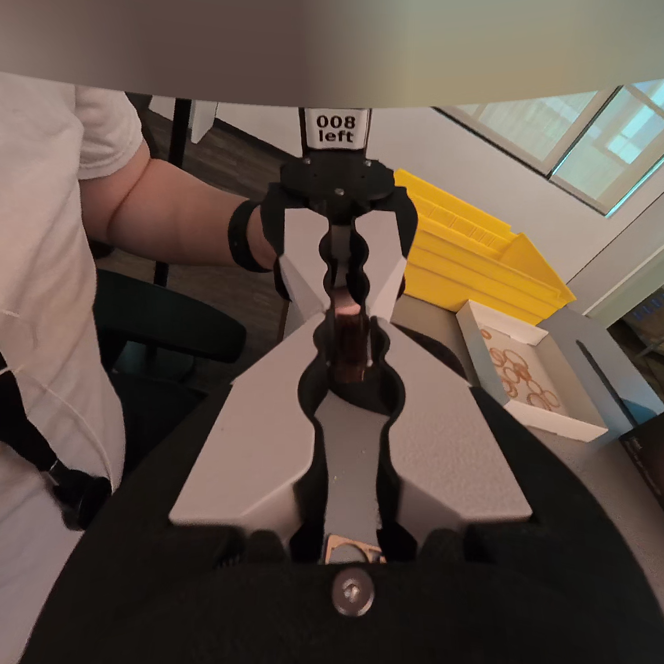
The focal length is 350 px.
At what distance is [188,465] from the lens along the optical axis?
7.5cm

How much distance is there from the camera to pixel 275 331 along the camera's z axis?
4.681 feet

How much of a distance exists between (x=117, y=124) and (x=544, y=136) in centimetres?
320.0

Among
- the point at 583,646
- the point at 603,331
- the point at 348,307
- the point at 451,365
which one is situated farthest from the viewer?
the point at 603,331

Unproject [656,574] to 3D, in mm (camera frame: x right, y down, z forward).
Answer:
(337, 252, 332)

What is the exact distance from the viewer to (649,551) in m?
0.351

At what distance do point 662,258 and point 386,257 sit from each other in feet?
12.686

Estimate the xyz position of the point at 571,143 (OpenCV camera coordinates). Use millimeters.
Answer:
(1842, -1438, 2635)

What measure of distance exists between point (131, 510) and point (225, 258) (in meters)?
0.310

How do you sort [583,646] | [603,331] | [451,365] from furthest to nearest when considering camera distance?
[603,331] > [451,365] > [583,646]

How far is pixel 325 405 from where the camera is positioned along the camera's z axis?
31.8 cm

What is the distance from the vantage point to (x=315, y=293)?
0.544ft

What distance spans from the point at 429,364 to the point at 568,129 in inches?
133.78

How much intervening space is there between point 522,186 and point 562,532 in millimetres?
3355

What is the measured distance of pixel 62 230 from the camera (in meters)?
0.224

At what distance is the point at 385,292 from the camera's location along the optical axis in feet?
0.560

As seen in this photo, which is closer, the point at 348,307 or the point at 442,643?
the point at 442,643

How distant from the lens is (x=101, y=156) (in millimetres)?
312

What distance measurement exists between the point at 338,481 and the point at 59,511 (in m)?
0.175

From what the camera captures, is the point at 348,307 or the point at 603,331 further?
the point at 603,331

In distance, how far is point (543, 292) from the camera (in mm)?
498

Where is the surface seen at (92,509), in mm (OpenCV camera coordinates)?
(-150, 113, 232)
